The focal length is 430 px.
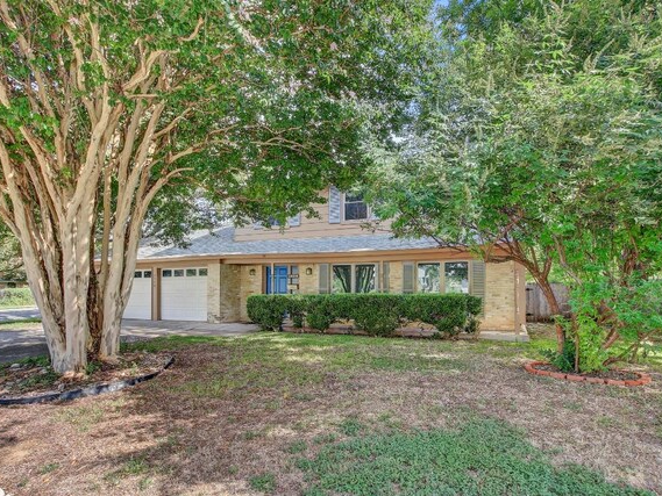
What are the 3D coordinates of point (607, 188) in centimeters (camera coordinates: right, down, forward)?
(331, -71, 529)

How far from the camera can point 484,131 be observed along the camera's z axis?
645 cm

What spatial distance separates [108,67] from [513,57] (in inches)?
243

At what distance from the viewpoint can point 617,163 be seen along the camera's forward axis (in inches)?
194

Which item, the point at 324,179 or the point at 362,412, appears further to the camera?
the point at 324,179

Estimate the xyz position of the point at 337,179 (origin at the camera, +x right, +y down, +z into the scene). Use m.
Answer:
(0.13, -1.34, 8.52)

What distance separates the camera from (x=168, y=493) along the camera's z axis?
3228 millimetres

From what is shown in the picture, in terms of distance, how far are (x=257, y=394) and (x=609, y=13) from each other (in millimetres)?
7889

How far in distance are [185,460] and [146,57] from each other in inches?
199

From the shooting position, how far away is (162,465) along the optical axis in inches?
144

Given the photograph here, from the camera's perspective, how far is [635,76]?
6071mm

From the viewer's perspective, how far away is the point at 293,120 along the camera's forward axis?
22.2ft

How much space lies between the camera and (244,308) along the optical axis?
52.7 ft

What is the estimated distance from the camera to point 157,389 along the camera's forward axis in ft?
20.0

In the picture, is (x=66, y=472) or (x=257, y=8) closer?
(x=66, y=472)

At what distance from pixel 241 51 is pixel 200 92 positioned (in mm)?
926

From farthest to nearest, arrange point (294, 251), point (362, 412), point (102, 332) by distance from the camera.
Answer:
point (294, 251), point (102, 332), point (362, 412)

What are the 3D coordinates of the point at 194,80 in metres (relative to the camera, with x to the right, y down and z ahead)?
(-1.92, -2.36, 6.10)

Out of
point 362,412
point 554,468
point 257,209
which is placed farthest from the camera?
point 257,209

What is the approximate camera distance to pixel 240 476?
346 cm

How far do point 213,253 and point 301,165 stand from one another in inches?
323

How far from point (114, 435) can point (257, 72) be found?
185 inches

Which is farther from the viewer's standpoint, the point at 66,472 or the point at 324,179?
the point at 324,179
